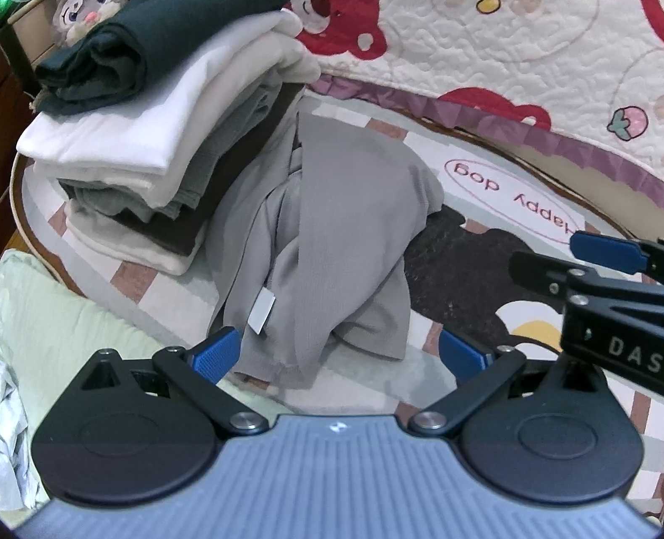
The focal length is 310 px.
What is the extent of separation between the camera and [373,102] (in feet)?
1.61

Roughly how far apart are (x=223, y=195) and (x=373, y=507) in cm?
33.5

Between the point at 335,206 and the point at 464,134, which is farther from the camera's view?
the point at 464,134

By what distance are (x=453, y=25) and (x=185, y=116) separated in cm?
40.2

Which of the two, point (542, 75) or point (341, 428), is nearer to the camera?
point (341, 428)

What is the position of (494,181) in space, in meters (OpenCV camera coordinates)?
(0.247, -0.132, 0.418)

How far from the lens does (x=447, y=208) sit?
1.288 feet

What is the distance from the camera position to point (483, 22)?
0.979ft

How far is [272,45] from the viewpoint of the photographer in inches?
10.87

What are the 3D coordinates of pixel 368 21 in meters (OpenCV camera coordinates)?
(0.060, -0.411, 0.398)

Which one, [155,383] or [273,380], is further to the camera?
[273,380]

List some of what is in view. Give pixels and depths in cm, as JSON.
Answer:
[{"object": "patterned rug", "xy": [492, 186], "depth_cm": 41.3}, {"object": "grey garment", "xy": [332, 232], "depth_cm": 26.7}]

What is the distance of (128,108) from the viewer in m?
0.18

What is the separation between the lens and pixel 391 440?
0.06 m

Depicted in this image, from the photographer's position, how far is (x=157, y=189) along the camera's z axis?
0.679 ft

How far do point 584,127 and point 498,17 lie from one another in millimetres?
202

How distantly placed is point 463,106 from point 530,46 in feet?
0.53

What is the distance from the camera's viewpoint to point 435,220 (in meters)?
0.38
